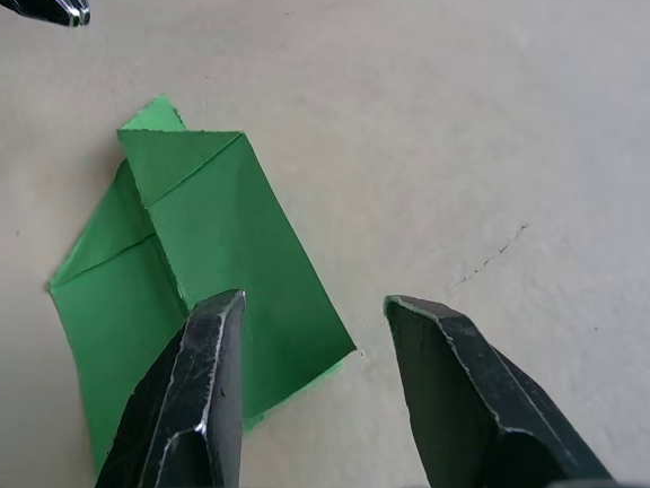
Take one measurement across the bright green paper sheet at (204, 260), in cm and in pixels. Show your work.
Physical size ~ 8.0 cm
Edge pixels: (67, 331), (286, 219)
Size in the image = sqrt((286 - 67)**2 + (331 - 219)**2) = 246 px
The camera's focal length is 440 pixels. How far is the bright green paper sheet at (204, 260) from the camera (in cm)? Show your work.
Depth = focal length * physical size / size in the image = 440 * 8.0 / 246 = 14.3 cm
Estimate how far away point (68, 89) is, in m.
0.199
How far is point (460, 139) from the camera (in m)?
0.162
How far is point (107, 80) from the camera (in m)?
0.199
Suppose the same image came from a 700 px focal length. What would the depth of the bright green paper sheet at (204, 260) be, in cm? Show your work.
Depth = focal length * physical size / size in the image = 700 * 8.0 / 246 = 22.8 cm
